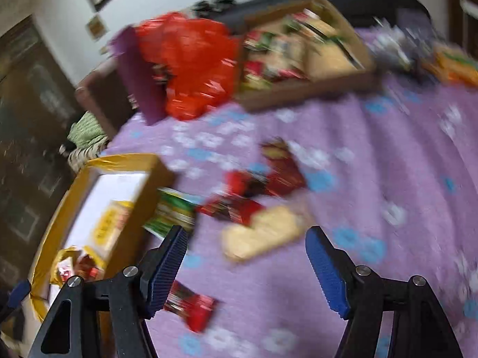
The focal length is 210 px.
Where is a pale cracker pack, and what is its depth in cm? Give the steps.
Pixel: (266, 232)
Opposite edges: (223, 251), (309, 209)
Size in pixels = √((309 - 223)² + (251 - 209)²) = 96 px
Actual size ≈ 8.8 cm
Distance from the camera = focal length · actual size / size in pixels = 210 · 8.8 / 96 = 19.3 cm
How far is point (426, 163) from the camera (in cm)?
16.2
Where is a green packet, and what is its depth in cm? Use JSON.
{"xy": [173, 215], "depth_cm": 21.6}
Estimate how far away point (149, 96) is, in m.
0.383
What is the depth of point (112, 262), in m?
0.184
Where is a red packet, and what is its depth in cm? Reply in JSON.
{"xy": [190, 308], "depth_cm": 15.3}
